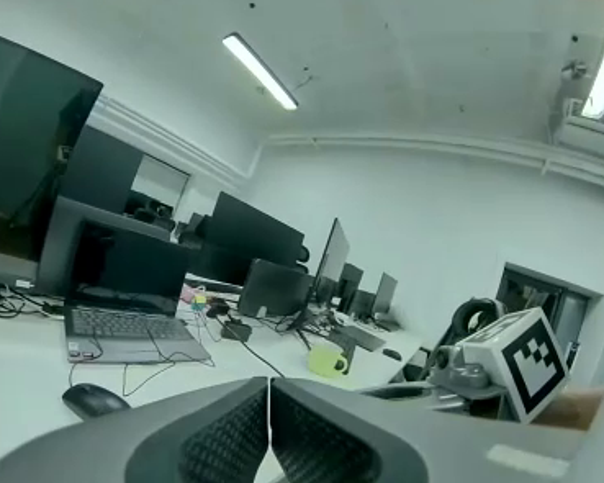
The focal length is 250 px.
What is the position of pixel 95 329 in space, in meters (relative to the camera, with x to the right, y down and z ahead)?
(-0.424, 0.180, 0.386)

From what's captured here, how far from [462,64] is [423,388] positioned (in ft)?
9.69

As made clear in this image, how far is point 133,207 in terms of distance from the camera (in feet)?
8.13

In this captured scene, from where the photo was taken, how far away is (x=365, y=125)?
11.073 ft

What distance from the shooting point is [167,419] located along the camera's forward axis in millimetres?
55

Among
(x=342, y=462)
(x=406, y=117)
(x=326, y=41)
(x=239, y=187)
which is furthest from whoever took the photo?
(x=239, y=187)

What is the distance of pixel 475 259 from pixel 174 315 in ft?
8.97

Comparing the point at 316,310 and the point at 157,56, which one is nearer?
the point at 316,310

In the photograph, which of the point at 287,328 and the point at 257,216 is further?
the point at 257,216

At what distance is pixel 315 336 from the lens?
1.05 metres

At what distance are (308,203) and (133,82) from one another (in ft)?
8.75

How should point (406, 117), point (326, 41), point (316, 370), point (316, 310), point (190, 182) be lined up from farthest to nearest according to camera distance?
point (190, 182), point (406, 117), point (326, 41), point (316, 310), point (316, 370)

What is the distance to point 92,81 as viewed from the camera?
0.27 metres

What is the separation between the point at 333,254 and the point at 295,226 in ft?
8.31

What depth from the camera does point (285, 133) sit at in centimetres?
384.6

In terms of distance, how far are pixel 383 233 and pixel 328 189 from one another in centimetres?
96.9

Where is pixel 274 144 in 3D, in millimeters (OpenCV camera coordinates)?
(-428, -1586, 3911)

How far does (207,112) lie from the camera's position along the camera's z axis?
10.086ft

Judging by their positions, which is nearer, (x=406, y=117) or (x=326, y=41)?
(x=326, y=41)

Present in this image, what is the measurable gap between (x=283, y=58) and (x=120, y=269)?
3094 mm

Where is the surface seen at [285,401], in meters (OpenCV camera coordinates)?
(-0.005, 0.063, 0.085)

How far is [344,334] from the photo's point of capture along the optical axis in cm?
124.5

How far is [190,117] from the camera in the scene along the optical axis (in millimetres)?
2907
